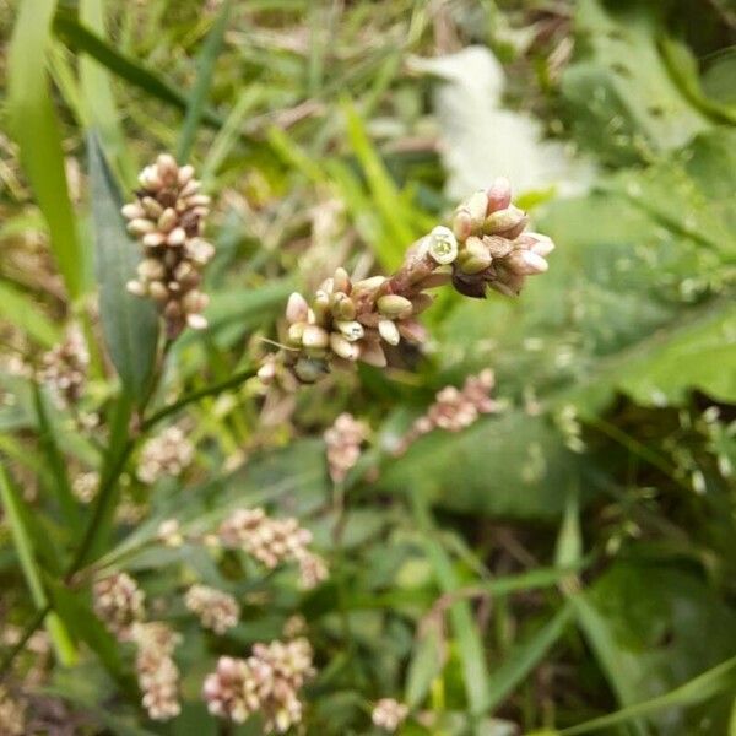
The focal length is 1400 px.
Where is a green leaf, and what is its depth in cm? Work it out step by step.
Pixel: (112, 281)
Opposite edges: (92, 134), (141, 401)
Size in pixels = √((141 − 92)² + (401 − 134)²) = 271 px
Physical size ≈ 2.8 cm
Depth = focal length × physical size ÷ size in pixels = 1400 × 2.8 ÷ 271 = 14.5 cm
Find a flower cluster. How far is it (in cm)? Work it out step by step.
Pixel: (404, 292)
Opposite edges: (259, 373), (526, 221)
Size in pixels = √((526 − 259)² + (373 − 221)²) = 307 px
Physical size ≈ 2.5 cm
Depth = focal length × physical size ÷ size in pixels = 1400 × 2.5 ÷ 307 = 11.4 cm
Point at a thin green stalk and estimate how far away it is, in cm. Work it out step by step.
Pixel: (196, 398)
Opposite edges: (141, 425), (255, 369)
Size in pixels = √((255 − 141)² + (425 − 369)²) = 127 px
Physical size ≈ 1.2 cm
Depth = focal length × physical size ÷ size in pixels = 1400 × 1.2 ÷ 127 = 13.2 cm
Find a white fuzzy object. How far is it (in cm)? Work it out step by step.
Pixel: (493, 131)
Opposite edges: (412, 58), (577, 193)
Size in pixels = √((577 − 412)² + (193 − 58)²) = 213 px
Physical size ≈ 3.7 cm
Depth = focal length × physical size ÷ size in pixels = 1400 × 3.7 ÷ 213 = 24.3 cm
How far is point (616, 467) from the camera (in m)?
0.211
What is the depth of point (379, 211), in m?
0.228
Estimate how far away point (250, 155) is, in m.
0.230
